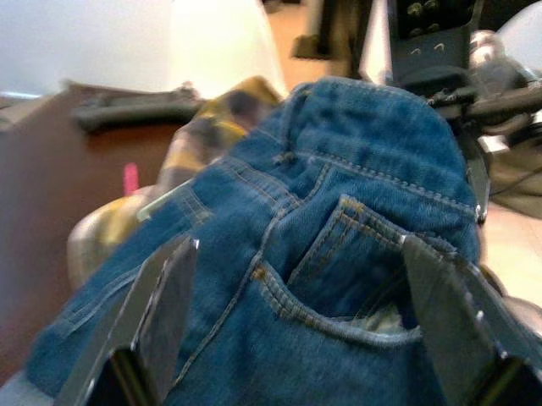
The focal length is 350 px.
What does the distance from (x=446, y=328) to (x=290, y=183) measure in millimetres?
109

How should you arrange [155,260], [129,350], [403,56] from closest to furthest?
[129,350] → [155,260] → [403,56]

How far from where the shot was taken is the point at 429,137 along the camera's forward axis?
0.153 m

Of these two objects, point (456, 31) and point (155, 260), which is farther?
point (456, 31)

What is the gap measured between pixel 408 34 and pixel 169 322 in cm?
20.5

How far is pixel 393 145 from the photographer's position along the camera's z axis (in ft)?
0.520

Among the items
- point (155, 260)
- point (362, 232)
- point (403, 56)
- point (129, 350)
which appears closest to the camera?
point (129, 350)

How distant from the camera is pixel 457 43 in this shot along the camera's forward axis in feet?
0.621

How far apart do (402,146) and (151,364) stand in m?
0.134

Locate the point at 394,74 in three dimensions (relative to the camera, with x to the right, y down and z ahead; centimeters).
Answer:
(7.4, -7.8, 20.7)

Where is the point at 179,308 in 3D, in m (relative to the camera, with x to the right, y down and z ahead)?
(-0.025, 0.028, 0.090)

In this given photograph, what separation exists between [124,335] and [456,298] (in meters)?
0.072

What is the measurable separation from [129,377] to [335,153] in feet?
0.429

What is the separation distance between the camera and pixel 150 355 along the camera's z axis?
0.071m

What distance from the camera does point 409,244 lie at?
0.106 meters

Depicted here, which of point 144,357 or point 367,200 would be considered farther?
point 367,200

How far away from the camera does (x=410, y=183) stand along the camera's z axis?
0.148m

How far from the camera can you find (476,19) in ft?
0.613

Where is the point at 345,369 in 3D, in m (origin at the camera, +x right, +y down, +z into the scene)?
(0.030, 0.068, 0.139)

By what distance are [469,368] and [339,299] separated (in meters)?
0.078

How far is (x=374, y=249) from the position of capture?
14.4 cm

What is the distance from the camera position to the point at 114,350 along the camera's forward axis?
0.211 ft

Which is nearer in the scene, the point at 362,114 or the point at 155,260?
the point at 155,260
